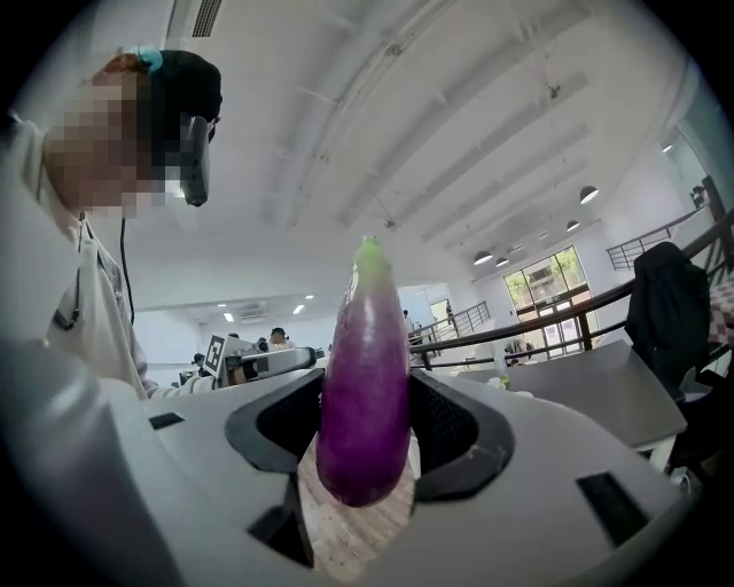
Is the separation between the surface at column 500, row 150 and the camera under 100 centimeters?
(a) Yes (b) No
b
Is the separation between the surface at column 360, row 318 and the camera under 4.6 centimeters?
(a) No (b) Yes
a
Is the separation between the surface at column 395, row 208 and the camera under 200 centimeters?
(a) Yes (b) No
b
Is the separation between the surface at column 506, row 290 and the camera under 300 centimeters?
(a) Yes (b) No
b
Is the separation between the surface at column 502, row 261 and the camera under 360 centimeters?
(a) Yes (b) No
b
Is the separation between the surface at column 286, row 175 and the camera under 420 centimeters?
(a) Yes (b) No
a
